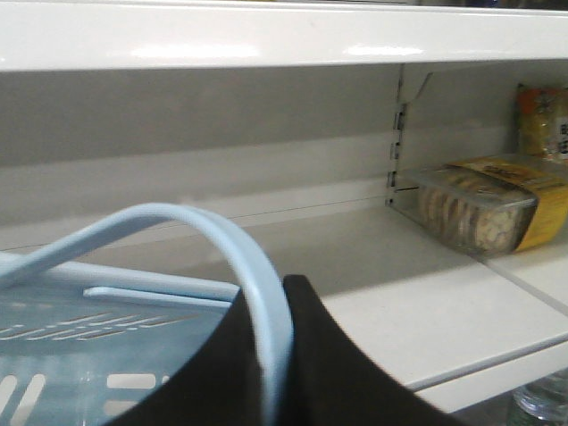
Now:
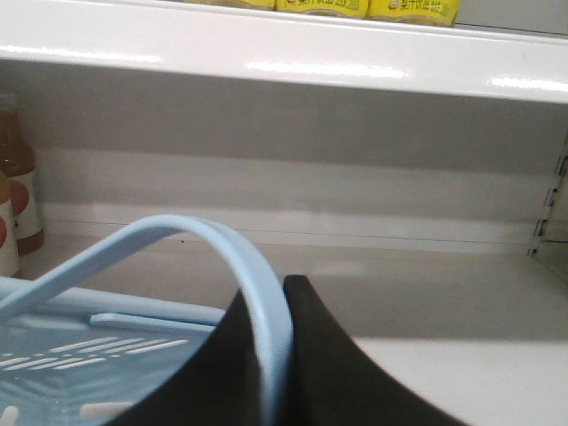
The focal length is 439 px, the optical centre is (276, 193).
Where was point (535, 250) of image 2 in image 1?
[391, 200]
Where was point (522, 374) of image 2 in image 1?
[391, 311]
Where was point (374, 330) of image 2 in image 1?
hidden
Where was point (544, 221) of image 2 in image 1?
[393, 173]
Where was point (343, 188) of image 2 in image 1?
[212, 174]
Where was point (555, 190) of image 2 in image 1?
[397, 144]
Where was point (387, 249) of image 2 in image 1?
[265, 225]
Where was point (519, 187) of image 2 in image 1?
[369, 145]
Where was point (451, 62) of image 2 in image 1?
[257, 37]
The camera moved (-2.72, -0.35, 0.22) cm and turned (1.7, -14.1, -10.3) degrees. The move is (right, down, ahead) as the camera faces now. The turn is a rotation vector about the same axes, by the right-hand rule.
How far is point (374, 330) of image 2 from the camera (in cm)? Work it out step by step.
Match in image 1: hidden, so can't triangulate
Depth ~ 46.7 cm
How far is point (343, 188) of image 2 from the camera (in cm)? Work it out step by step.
Match in image 1: (212, 174)
Lens distortion: small
With the camera's turn undone = (212, 174) rotated by (-1.7, 14.1, 10.3) degrees = (323, 186)
Disparity in x = 323 - 343 = -20 px
Pixels from centre = 323 - 276 = 47 px
Depth = (focal length * move right - pixels from centre * move ahead) / disparity = (439 * (-2.72) - 47 * 0.22) / (-20) = (-1194.08 - 10.34) / (-20) = -1204.42 / (-20) = 60.2 cm
